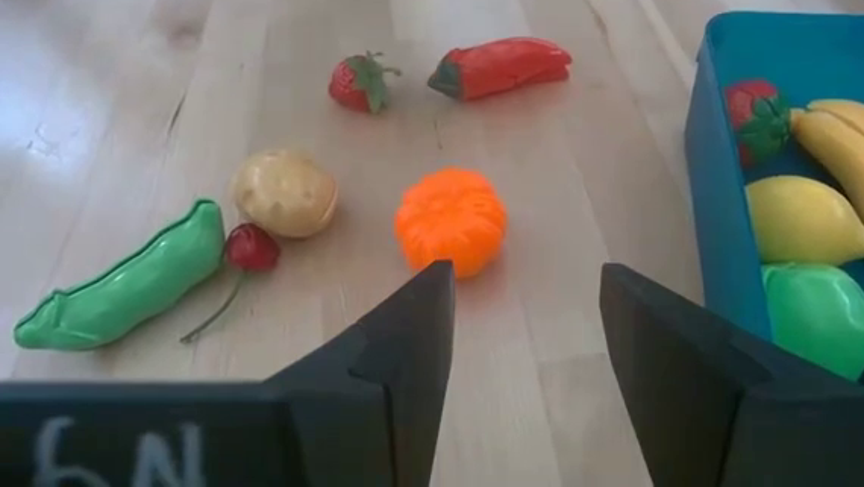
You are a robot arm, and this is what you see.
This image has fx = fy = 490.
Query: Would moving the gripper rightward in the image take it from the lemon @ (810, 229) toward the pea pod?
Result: No
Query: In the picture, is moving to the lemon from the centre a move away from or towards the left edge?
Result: Away from
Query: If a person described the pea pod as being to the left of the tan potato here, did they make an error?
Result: No
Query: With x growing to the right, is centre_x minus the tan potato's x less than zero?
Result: No
